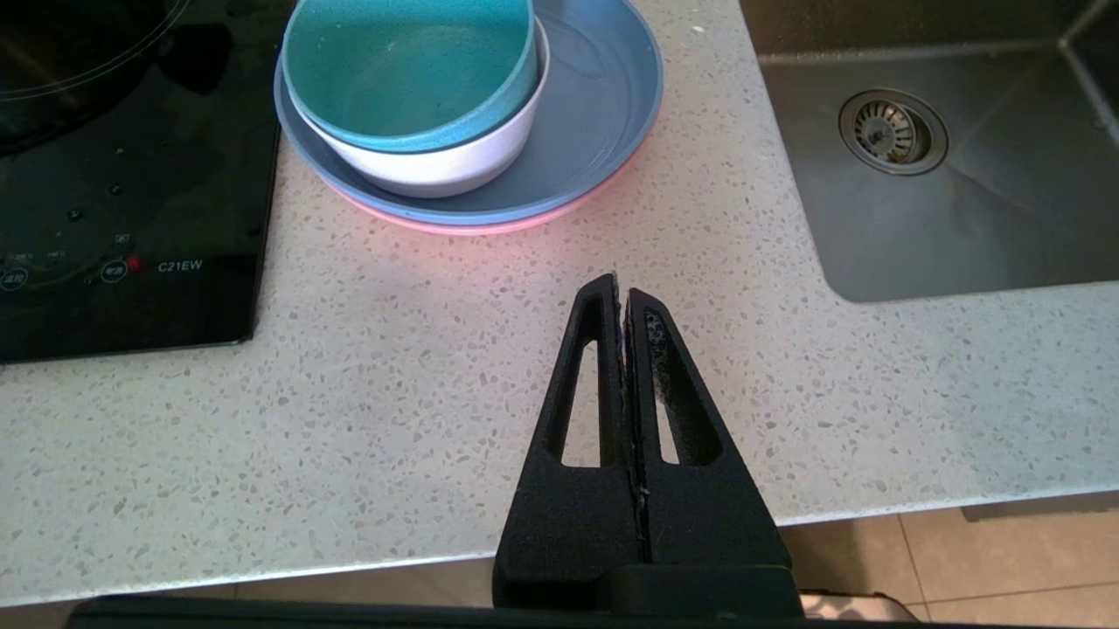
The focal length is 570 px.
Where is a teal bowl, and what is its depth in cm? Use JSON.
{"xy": [409, 71], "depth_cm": 30.4}
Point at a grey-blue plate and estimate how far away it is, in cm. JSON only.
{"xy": [600, 101], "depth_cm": 32.8}
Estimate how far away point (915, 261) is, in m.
0.543
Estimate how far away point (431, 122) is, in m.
0.295
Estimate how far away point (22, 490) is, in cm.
24.7
